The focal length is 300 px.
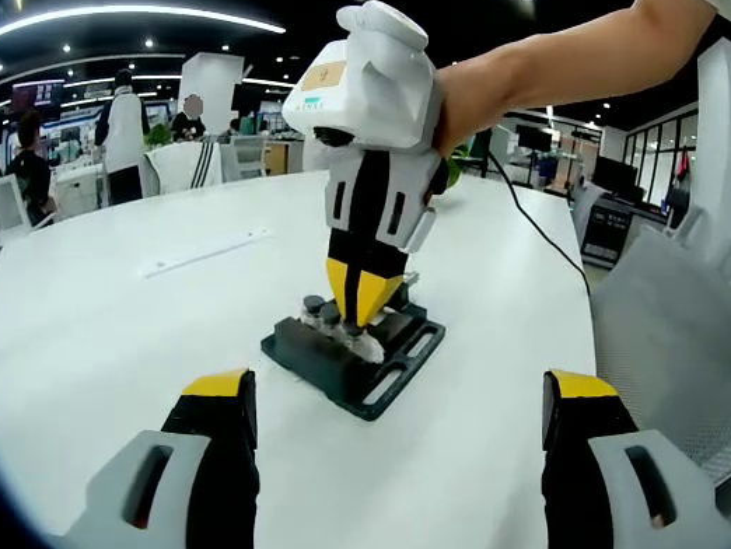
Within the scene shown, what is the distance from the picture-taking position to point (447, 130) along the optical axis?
16.5 cm

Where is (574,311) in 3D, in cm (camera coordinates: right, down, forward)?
(31.3, 6.4, 36.6)

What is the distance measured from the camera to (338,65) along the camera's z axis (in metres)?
0.116

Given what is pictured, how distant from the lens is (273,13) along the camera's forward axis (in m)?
3.052

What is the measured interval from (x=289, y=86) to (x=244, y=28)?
196.3 centimetres

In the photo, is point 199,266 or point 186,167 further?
point 186,167

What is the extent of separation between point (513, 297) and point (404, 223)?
1.003 feet

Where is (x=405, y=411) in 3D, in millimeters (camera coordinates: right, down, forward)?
(31, 114, 227)

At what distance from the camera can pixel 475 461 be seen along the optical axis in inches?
7.02

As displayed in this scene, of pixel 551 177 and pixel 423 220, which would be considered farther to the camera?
pixel 551 177

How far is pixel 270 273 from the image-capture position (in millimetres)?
426

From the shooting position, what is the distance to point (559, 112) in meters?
4.814

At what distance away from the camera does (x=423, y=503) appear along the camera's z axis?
0.150 m

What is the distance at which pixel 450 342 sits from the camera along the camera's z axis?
0.312m

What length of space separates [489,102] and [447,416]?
0.240m

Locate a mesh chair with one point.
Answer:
(679, 328)

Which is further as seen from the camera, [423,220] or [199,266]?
[199,266]

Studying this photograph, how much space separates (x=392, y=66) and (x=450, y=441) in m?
0.246
